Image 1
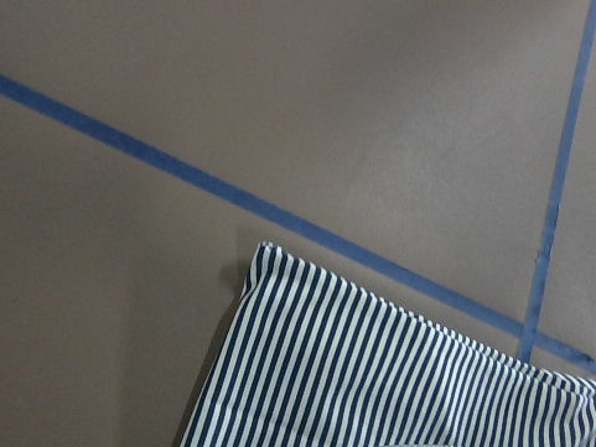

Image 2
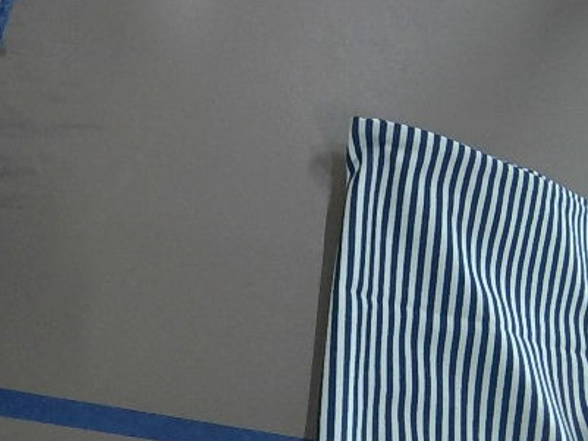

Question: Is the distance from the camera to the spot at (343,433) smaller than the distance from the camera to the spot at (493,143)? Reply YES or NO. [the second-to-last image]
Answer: YES

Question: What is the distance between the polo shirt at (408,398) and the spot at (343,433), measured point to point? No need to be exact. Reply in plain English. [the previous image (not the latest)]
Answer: Just about 4 centimeters.

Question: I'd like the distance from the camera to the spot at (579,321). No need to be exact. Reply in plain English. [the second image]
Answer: 36 centimeters, roughly.

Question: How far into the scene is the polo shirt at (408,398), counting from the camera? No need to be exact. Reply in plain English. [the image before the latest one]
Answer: It's roughly 33 centimeters from the lens.

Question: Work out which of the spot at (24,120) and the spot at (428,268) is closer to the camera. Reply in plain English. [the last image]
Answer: The spot at (24,120) is closest.

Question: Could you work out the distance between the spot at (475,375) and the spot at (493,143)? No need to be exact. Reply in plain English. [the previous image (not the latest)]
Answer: I get 16 centimeters.

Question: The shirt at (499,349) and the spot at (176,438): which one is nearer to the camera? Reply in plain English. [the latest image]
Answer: The spot at (176,438) is nearer the lens.

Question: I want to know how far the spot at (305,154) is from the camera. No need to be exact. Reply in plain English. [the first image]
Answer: Roughly 35 centimeters from the viewpoint.

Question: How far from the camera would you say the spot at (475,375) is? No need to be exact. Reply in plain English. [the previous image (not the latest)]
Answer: Roughly 35 centimeters.

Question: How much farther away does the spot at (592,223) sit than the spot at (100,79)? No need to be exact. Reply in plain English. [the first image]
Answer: That's about 8 centimeters.

